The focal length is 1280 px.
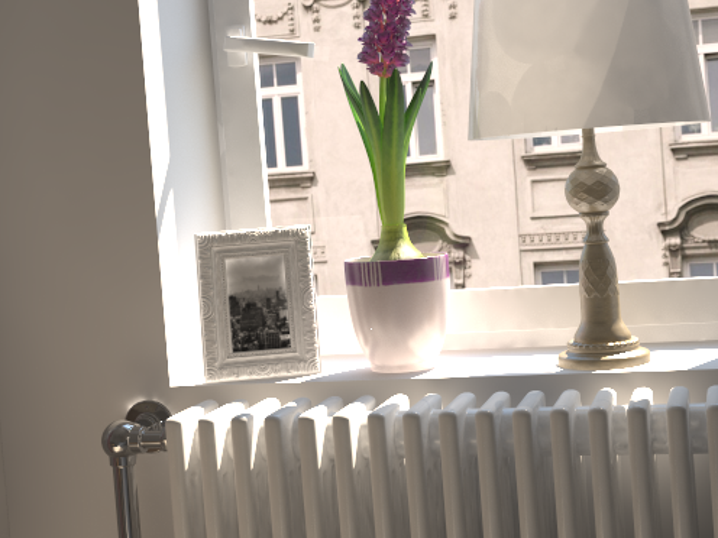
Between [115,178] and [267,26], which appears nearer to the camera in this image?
[115,178]

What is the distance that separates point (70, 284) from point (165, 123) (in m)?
0.28

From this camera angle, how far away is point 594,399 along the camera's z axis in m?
1.64

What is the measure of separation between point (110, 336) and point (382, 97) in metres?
0.54

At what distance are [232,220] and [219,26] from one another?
12.6 inches

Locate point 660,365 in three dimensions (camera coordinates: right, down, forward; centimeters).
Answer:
(42, 13, 176)

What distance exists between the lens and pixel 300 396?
1.86m

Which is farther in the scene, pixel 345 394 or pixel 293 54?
pixel 293 54

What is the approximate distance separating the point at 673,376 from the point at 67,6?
1032 millimetres

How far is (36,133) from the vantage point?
1.94m

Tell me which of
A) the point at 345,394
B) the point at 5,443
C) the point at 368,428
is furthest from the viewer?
the point at 5,443

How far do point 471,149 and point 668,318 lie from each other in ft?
1.32

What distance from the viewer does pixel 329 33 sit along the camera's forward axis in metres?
2.06

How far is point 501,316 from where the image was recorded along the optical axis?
201 cm

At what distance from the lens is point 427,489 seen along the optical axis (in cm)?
167

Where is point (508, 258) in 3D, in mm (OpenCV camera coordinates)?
(237, -18, 2013)

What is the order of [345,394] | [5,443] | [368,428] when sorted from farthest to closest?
[5,443]
[345,394]
[368,428]

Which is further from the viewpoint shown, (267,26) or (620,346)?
(267,26)

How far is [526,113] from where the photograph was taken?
5.46 feet

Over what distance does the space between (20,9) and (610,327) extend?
0.99 metres

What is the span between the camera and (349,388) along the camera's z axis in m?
1.84

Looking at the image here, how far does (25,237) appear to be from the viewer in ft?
6.43

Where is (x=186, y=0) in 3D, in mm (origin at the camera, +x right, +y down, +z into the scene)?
(-277, -431, 2041)
